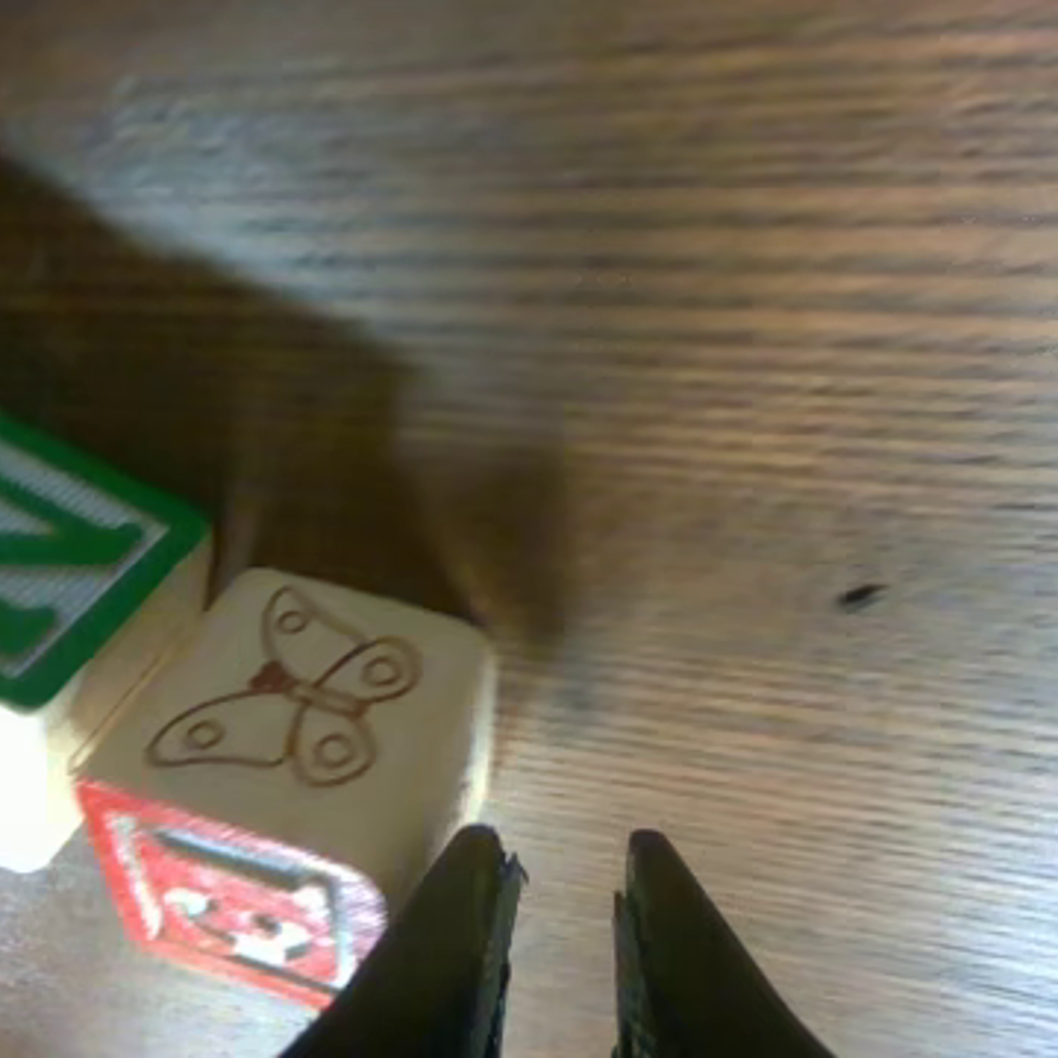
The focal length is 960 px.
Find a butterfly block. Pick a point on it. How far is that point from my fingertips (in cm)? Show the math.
Where the fingertips would meet: at (553, 876), depth ≈ 9.5 cm
Butterfly block: at (280, 780), depth ≈ 8.4 cm
Ahead = object depth − fingertip depth = 8.4 − 9.5 = -1.1 cm
Right of the fingertips ≈ -2.4 cm
Down from the fingertips ≈ -1.3 cm
Distance = √(ahead² + right² + down²) = √((-1.1)² + (-2.4)² + (-1.3)²) = 2.9 cm
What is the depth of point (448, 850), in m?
0.085
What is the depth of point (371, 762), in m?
0.086
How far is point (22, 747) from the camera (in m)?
0.082
